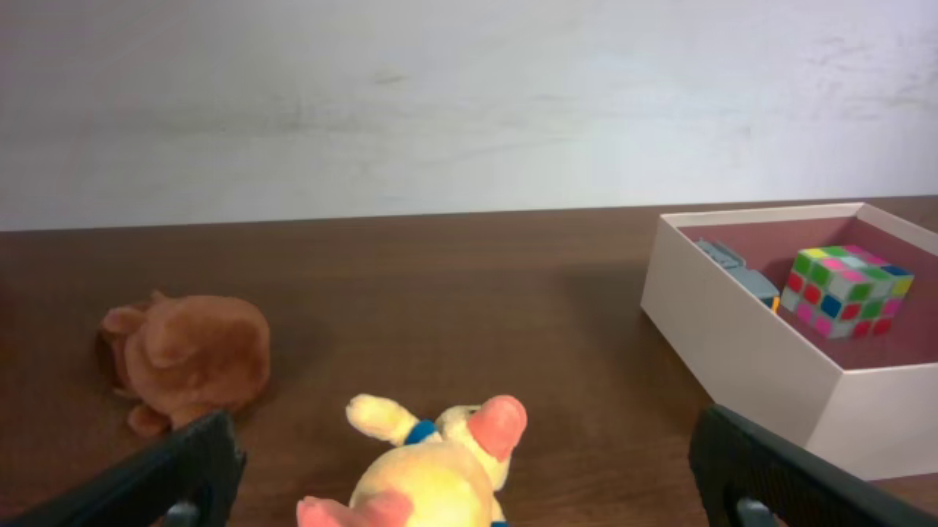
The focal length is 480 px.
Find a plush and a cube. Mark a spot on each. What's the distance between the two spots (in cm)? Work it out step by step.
Plush: at (191, 341), depth ≈ 29.0 cm
Cube: at (847, 287), depth ≈ 36.2 cm
Difference in the image plane ≈ 46.3 cm
Depth difference = 36.2 - 29.0 = 7.2 cm
Straight-line distance = √(difference in the image plane² + depth difference²) = √(46.3² + 7.2²) = 46.9 cm
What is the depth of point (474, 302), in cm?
43.8
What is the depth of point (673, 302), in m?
0.374
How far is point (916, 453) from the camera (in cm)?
26.6
